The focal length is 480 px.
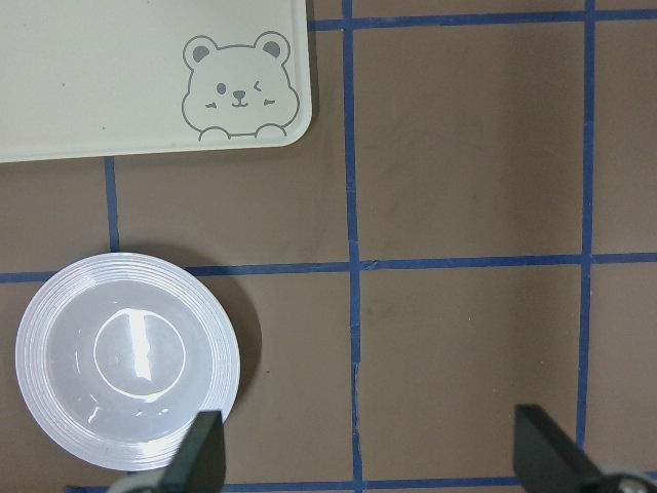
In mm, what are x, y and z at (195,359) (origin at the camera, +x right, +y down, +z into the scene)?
(-139, 117, 491)

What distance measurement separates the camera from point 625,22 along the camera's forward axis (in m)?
0.463

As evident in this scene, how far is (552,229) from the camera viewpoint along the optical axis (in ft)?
1.595

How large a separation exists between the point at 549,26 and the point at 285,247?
0.339 meters

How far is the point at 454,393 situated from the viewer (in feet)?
1.661

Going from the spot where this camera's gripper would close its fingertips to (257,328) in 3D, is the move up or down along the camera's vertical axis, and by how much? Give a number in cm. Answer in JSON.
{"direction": "down", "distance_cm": 2.8}

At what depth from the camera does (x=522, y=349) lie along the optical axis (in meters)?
0.500

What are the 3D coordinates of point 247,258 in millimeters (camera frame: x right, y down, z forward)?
(-85, 12, 493)

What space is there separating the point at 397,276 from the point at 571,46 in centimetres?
28.3

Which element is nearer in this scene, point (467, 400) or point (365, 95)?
point (365, 95)

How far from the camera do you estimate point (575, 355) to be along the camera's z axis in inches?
19.70

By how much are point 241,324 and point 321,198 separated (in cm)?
15.6

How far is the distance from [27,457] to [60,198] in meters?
0.289

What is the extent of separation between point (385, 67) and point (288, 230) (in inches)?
7.41

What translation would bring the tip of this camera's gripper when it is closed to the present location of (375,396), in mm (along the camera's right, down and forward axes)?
(36, 102, 348)

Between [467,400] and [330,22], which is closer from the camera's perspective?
[330,22]

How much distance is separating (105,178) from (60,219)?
6.5 cm

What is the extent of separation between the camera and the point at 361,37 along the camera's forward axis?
18.41 inches

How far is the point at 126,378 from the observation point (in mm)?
503

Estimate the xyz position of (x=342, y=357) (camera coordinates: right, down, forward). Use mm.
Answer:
(12, 117, 503)

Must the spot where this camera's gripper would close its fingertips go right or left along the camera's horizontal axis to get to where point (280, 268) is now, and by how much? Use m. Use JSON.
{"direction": "left", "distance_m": 0.063}

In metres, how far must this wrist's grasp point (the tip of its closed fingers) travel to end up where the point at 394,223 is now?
0.342

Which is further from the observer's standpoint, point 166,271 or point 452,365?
point 452,365

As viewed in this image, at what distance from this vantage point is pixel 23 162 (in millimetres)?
485

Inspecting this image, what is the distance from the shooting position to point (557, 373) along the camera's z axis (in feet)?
1.649
